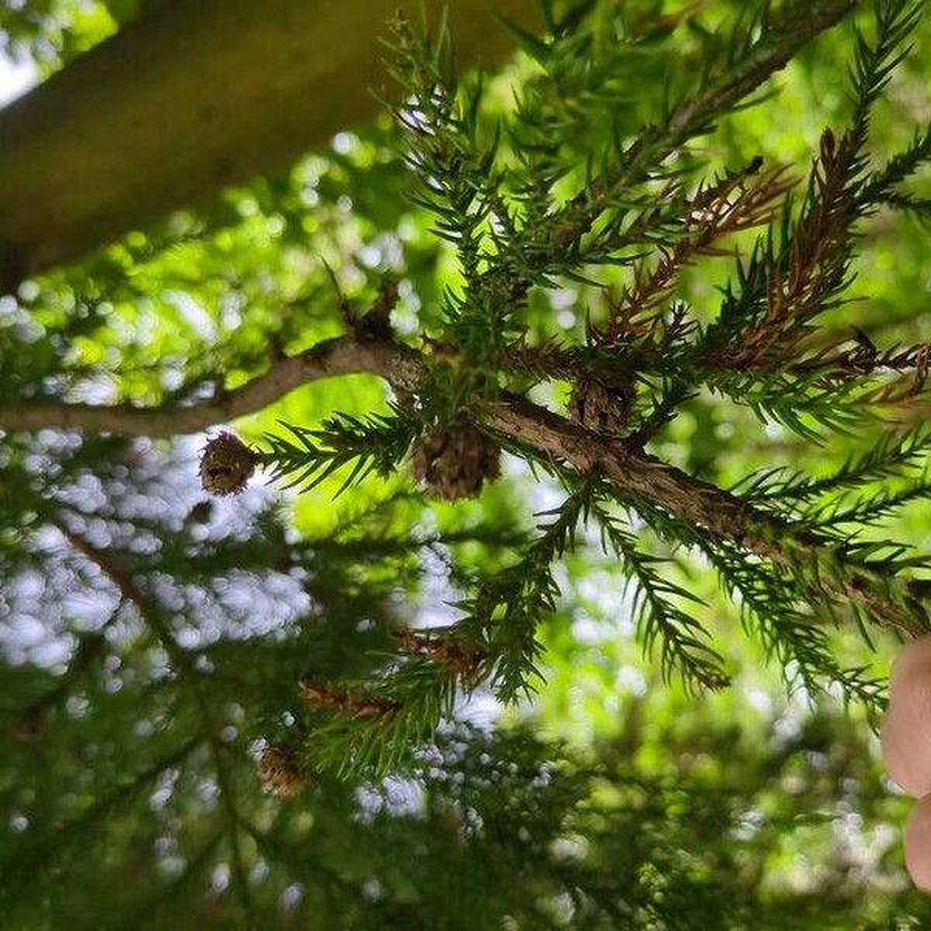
Question: Let me know the depth of the brown woody branch at 509,424. (Unit: millimeters)
Answer: The distance from the camera to the brown woody branch at 509,424 is 312 millimetres.

Question: nearer the camera? the point at 512,607 or the point at 644,159
Answer: Depth-wise, of the point at 512,607 and the point at 644,159, the nearer is the point at 644,159.

Question: What's the range from the camera to the immature cone at 456,461 (millimeters)?
Answer: The immature cone at 456,461 lies at roughly 295 millimetres from the camera.

